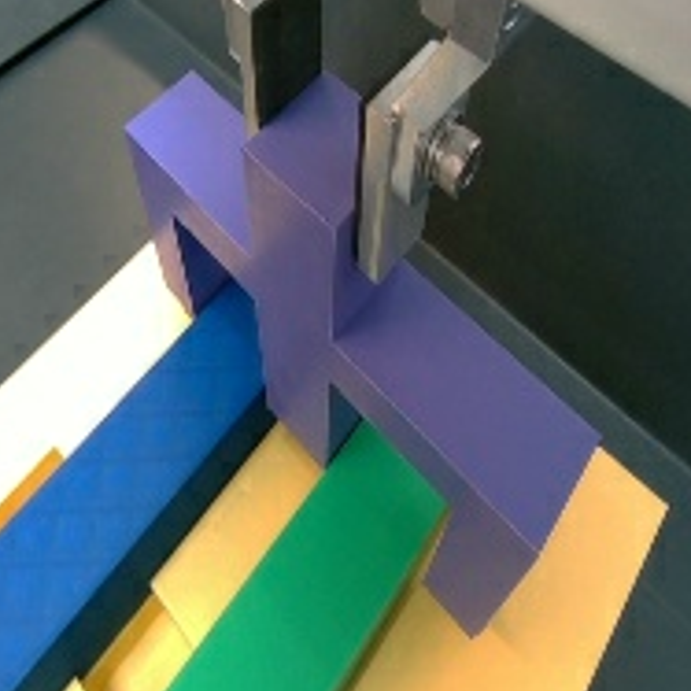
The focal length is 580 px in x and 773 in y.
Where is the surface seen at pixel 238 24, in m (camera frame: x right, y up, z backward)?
(-0.025, 0.056, -0.129)

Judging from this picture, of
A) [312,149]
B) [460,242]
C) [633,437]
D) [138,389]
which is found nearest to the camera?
[312,149]

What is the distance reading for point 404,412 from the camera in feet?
0.498

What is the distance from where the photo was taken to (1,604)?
6.99 inches

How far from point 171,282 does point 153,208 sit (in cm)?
3.4

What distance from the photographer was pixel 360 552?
188 millimetres

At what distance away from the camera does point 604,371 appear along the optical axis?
306mm

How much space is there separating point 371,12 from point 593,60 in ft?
0.385

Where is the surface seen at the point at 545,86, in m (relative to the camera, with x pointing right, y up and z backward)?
(0.086, 0.084, -0.253)

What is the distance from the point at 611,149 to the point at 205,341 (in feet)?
0.589

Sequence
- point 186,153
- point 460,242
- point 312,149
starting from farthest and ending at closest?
point 460,242 > point 186,153 > point 312,149

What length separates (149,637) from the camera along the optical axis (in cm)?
22.4

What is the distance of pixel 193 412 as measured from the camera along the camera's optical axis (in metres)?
0.209

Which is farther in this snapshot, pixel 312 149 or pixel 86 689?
pixel 86 689

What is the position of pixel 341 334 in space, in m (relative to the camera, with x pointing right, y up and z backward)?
(-0.001, 0.002, -0.161)

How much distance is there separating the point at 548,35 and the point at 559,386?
13.8 centimetres

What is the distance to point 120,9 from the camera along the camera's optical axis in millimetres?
438

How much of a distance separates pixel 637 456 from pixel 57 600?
266mm

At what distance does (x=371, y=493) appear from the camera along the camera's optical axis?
196 mm

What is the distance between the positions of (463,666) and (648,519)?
8.6cm

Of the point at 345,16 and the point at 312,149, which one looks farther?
the point at 345,16

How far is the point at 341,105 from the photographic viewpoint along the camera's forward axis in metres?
0.148
